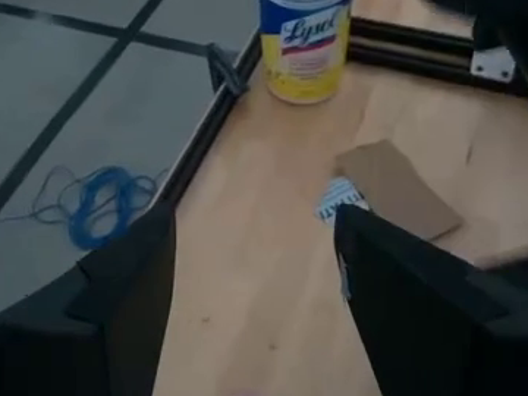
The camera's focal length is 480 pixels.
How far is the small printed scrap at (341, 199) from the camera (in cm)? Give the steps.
Physical span ~ 5.4 cm
Endpoints: (317, 216), (356, 190)
Apparent span = sqrt((356 - 317)**2 + (216 - 190)**2) = 47 px
Distance from the camera = focal length * physical span / apparent span = 480 * 5.4 / 47 = 55.1 cm
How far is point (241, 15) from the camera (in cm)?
216.3
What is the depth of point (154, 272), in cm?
8.1
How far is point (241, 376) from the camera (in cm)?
44.6
